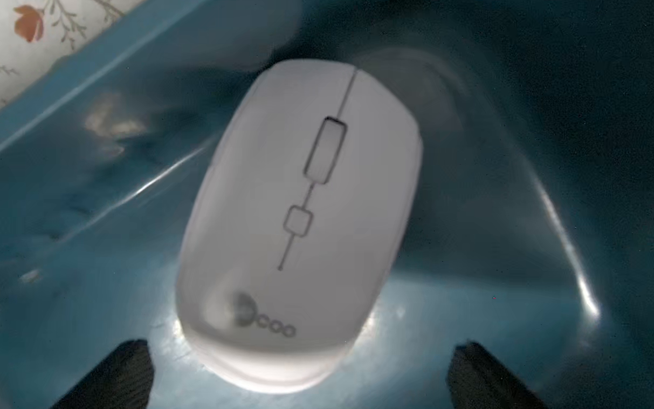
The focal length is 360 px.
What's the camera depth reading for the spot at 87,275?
Roughly 5.2 inches
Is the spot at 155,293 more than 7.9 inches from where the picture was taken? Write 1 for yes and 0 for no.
0
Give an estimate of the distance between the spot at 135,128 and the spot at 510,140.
Roughly 4.6 inches
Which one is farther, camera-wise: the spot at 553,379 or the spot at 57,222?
The spot at 553,379
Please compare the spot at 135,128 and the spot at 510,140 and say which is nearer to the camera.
The spot at 135,128
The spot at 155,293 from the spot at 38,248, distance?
Roughly 1.8 inches
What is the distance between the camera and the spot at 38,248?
Roughly 5.1 inches
